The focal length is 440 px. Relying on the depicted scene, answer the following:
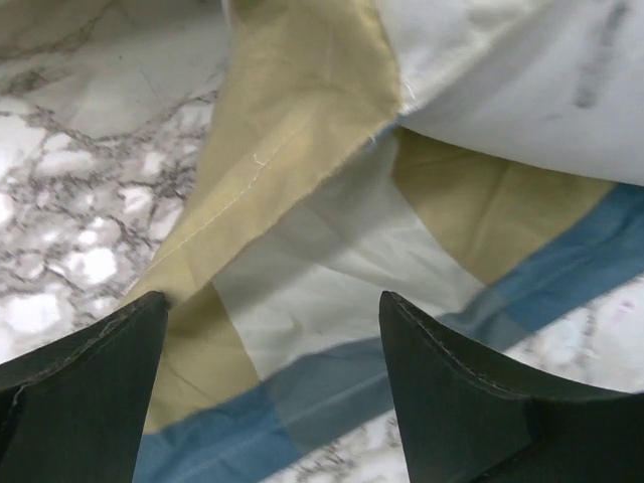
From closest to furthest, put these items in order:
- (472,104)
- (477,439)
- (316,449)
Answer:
(477,439) < (472,104) < (316,449)

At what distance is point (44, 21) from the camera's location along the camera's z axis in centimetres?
26.6

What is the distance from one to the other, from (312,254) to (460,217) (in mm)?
87

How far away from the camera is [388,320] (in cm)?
13.8

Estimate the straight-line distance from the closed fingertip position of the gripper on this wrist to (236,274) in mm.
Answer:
99

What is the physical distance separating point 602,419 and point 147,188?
25.0 centimetres

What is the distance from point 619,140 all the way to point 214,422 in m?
0.219

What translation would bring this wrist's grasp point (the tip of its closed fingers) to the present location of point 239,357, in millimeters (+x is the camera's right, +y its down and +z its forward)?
(-29, 44, 91)

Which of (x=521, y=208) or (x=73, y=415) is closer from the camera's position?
(x=73, y=415)

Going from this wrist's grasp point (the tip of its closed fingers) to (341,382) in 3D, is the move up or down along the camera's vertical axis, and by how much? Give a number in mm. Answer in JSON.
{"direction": "down", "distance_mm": 57}

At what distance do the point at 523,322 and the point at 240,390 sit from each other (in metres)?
0.156

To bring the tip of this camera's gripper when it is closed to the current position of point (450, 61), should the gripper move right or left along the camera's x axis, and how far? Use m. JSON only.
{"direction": "right", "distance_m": 0.049}

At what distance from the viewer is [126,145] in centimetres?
25.6

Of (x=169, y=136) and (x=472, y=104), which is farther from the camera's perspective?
(x=169, y=136)

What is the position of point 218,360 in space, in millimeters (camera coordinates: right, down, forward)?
(-58, 66, 238)

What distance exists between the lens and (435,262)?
0.819ft

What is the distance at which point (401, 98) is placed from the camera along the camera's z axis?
112 mm

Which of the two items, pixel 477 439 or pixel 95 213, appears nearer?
pixel 477 439

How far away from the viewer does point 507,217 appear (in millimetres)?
249

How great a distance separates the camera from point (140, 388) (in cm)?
11.9

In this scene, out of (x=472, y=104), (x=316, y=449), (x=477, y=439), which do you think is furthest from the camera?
(x=316, y=449)

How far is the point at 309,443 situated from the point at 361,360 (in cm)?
5.2

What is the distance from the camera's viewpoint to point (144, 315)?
0.123 meters

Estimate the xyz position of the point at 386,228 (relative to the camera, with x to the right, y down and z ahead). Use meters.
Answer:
(0.037, -0.007, 0.255)

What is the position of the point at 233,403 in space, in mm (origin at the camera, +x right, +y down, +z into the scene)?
(-48, 88, 234)

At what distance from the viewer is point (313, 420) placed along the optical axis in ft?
0.770

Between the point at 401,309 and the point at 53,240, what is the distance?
216 millimetres
